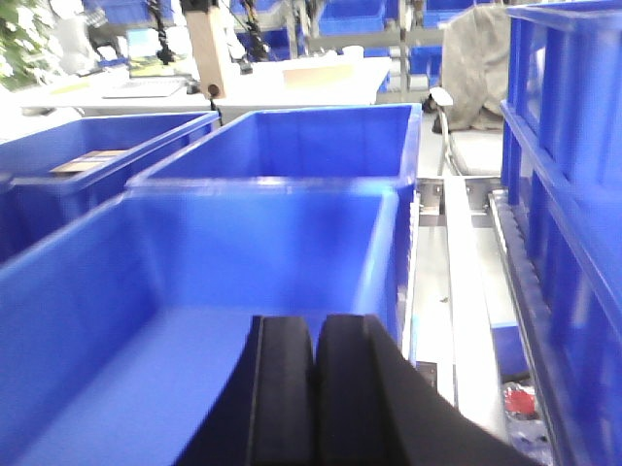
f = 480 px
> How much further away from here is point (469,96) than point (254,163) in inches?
about 44.4 inches
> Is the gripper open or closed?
The gripper looks closed, with its dark fingers together.
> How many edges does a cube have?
Twelve edges.
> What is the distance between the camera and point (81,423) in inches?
about 17.3 inches
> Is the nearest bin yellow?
No, it's blue.
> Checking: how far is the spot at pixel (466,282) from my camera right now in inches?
about 23.6 inches
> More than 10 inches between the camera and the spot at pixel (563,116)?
yes
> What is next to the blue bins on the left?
A pale metal rail runs next to the blue bins, on their right.
